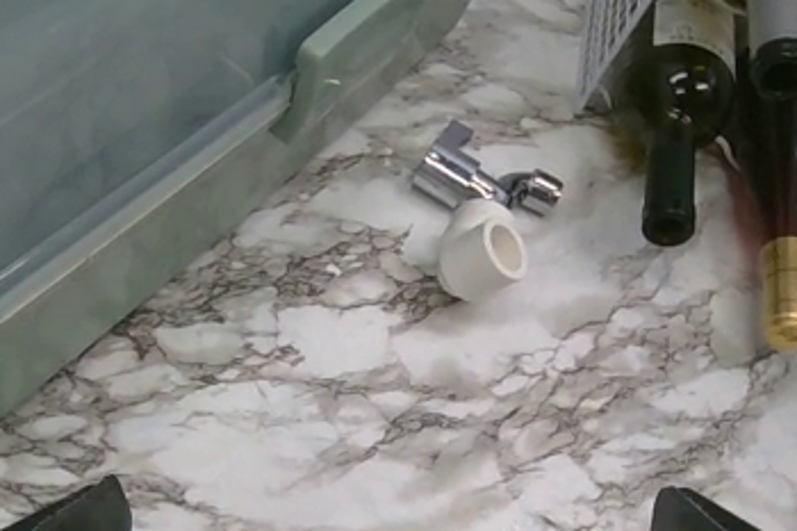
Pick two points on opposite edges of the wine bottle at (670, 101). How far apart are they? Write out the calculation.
Actual size ≈ 6.8 cm
Edge pixels: (617, 86), (726, 118)
Size in the image = sqrt((726 - 617)^2 + (118 - 86)^2) = 114 px
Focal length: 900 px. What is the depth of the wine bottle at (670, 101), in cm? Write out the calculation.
Depth = focal length * actual size / size in the image = 900 * 6.8 / 114 = 53.7 cm
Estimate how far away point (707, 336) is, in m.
0.532
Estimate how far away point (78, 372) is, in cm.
39.2
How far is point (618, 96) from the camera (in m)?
0.551
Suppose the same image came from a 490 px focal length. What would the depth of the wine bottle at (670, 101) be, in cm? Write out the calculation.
Depth = focal length * actual size / size in the image = 490 * 6.8 / 114 = 29.2 cm
